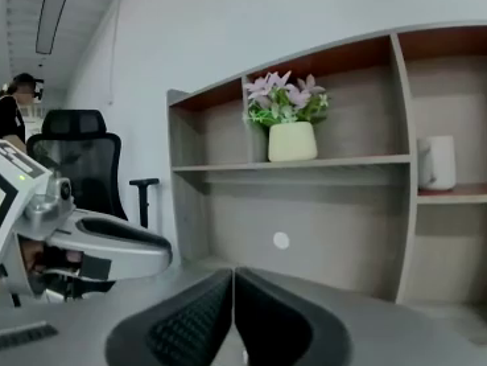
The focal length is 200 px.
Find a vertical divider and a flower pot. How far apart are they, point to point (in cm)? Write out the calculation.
Vertical divider: pixel (400, 72), depth: about 24.1 cm
Flower pot: pixel (292, 140), depth: about 37.9 cm
Gap in the image plane: about 17.7 cm
Depth gap = 37.9 - 24.1 = 13.8 cm
Distance = sqrt(gap in the image plane^2 + depth gap^2) = sqrt(17.7^2 + 13.8^2) = 22.4 cm
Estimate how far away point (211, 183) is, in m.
0.700
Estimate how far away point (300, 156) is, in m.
0.374
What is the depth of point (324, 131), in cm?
45.2
